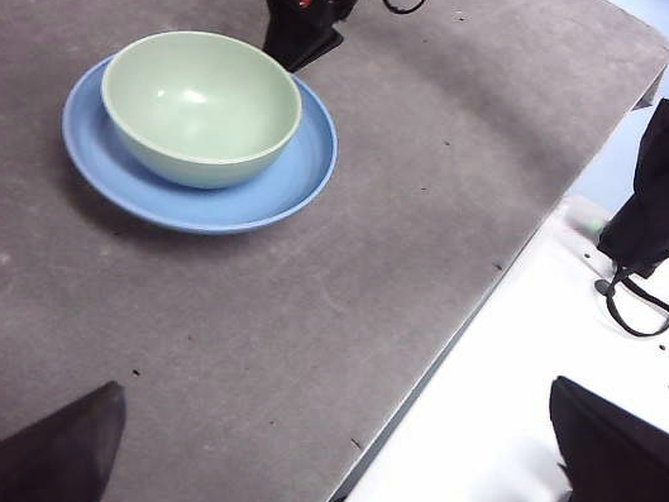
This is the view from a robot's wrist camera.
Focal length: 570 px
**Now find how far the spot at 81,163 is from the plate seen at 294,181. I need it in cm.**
About 16.3 centimeters

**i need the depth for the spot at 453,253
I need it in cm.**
About 52.0 centimeters

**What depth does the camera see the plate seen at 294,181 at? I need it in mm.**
About 486 millimeters

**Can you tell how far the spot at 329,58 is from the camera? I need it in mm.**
About 662 millimeters

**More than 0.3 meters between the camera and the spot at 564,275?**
Yes

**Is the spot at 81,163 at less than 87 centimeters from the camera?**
Yes

